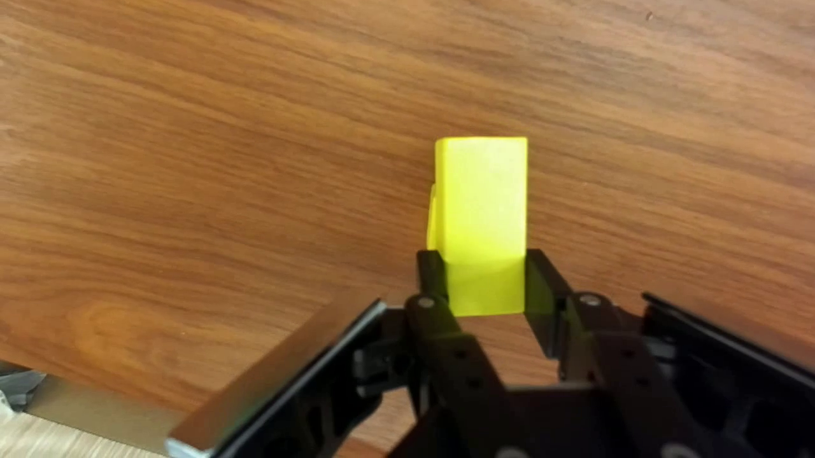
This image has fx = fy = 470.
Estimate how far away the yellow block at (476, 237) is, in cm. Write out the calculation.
Real size: about 6.0 cm
Edges: (475, 315), (478, 138)
Size in pixels = sqrt((478 - 475)^2 + (315 - 138)^2) = 177 px
Distance = focal length * real size / size in pixels = 470 * 6.0 / 177 = 15.9 cm
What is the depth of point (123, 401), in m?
0.24
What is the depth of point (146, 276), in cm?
21.9
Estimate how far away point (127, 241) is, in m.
0.22
